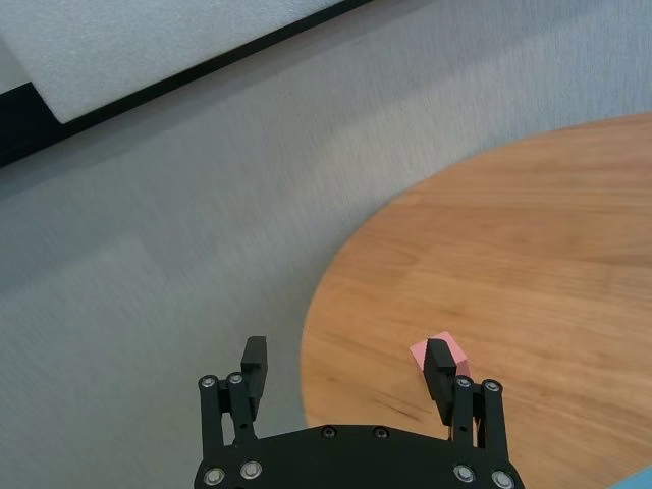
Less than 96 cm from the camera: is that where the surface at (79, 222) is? yes
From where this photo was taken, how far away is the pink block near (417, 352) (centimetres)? 28.5 cm
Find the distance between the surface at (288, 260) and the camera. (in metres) 0.551 m
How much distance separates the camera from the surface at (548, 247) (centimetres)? 36.8 cm
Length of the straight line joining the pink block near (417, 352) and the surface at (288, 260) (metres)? 0.295 m
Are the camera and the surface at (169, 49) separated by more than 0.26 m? yes
